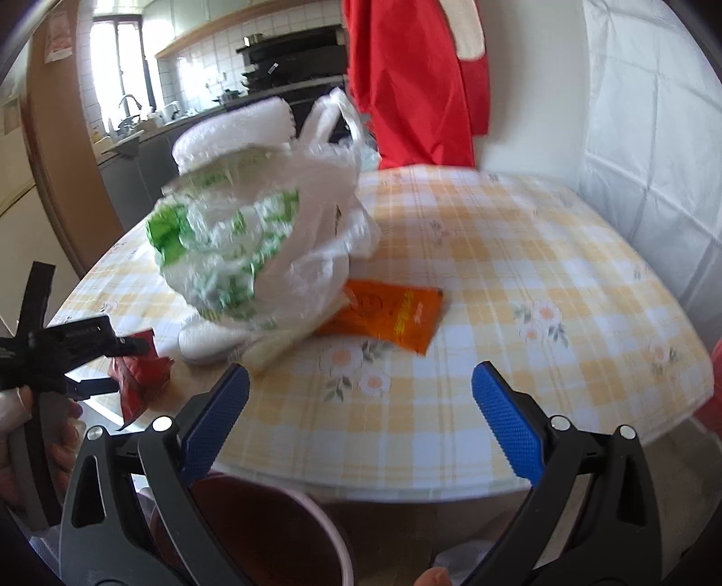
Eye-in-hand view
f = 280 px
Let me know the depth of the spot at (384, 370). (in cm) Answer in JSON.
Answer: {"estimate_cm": 21.9}
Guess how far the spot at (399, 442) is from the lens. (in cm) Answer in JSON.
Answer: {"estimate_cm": 17.2}
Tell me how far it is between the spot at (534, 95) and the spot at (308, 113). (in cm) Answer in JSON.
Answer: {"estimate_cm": 165.8}
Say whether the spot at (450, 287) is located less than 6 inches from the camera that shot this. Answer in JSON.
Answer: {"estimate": false}
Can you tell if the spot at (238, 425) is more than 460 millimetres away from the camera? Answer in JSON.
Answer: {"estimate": false}
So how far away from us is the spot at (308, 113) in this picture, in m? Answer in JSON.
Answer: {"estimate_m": 1.647}
